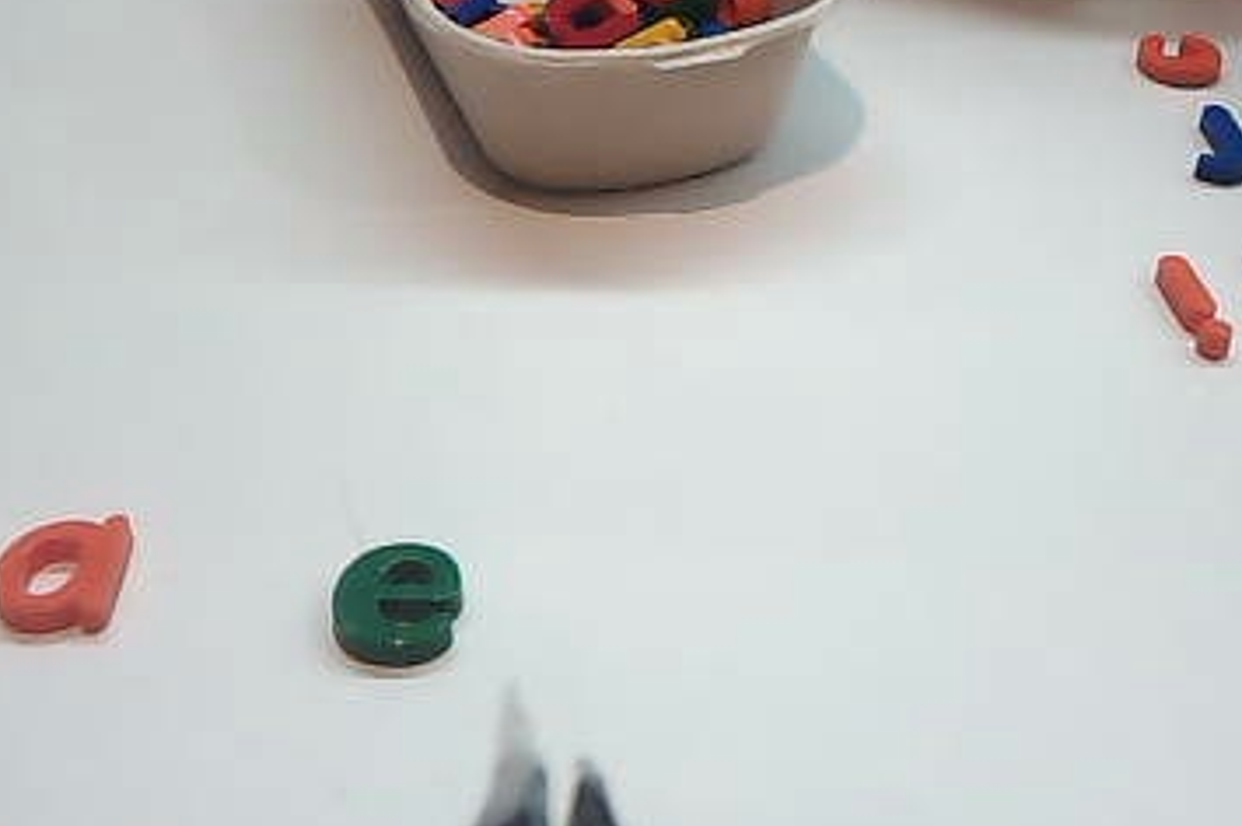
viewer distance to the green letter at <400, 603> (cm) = 28
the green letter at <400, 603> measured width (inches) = 1
